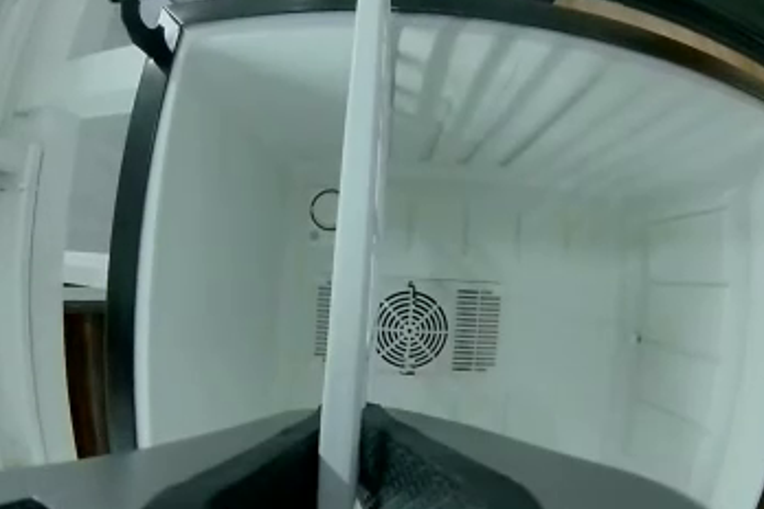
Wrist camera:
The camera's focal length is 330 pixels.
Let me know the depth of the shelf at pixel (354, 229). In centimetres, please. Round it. 9
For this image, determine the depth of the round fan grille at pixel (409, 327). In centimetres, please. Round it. 34
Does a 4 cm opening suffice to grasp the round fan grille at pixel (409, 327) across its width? Nope
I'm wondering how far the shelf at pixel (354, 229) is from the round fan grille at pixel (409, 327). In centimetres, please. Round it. 27
